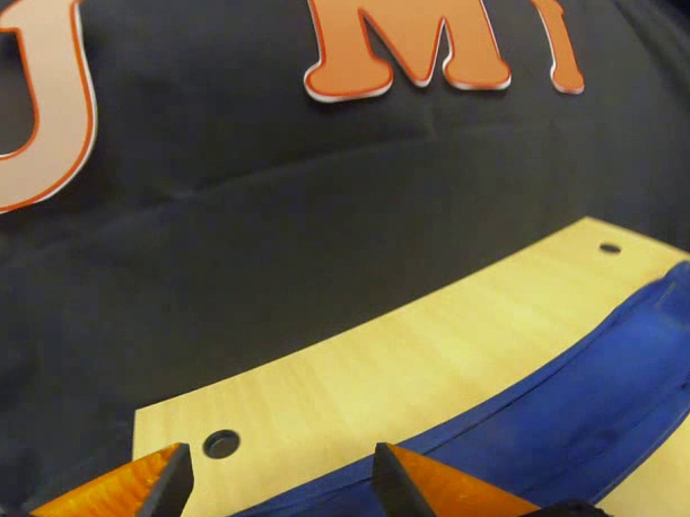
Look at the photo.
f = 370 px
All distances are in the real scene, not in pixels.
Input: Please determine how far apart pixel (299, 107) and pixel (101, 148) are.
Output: 18.2 centimeters
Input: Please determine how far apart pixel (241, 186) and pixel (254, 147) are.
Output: 4.5 centimeters
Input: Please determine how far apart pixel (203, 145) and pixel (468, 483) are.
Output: 32.1 centimeters
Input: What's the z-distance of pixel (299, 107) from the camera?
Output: 30.2 centimeters
